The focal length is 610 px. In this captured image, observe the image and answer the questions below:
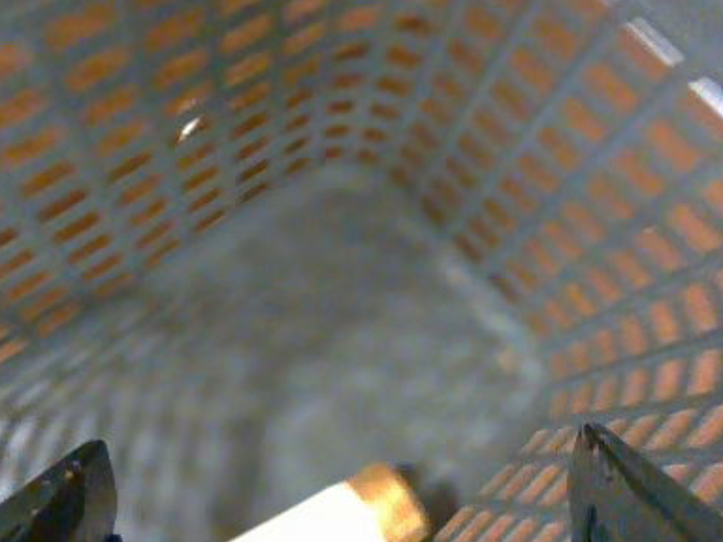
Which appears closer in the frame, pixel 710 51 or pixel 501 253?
pixel 710 51

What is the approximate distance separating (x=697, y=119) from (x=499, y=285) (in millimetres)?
179

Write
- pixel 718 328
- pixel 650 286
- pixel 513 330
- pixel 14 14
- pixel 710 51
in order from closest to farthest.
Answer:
pixel 14 14 < pixel 710 51 < pixel 718 328 < pixel 650 286 < pixel 513 330

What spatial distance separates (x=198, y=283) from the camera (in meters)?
0.394

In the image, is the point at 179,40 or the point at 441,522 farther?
the point at 441,522

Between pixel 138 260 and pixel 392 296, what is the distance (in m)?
0.166

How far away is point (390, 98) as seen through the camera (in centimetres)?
37.4

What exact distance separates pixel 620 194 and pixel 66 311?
30.5cm

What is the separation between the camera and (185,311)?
15.22 inches

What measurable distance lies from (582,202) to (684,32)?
10.0 centimetres

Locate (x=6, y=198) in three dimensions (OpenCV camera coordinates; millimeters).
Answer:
(-150, -31, 248)

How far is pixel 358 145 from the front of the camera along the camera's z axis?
415mm

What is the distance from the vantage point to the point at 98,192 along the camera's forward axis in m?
0.289

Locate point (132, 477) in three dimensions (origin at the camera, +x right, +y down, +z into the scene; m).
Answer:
(-0.133, 0.119, 0.348)

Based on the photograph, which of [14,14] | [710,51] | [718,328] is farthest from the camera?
[718,328]

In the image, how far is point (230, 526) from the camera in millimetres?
348

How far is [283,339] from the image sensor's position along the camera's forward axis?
39.2 centimetres

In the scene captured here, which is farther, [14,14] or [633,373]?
[633,373]

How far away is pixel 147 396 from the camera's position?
14.39 inches

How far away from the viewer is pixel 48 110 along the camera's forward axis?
0.746 ft

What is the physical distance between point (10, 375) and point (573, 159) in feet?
1.099

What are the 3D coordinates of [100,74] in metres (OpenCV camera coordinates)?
(-0.103, -0.077, 0.233)

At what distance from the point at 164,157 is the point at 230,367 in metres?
0.142
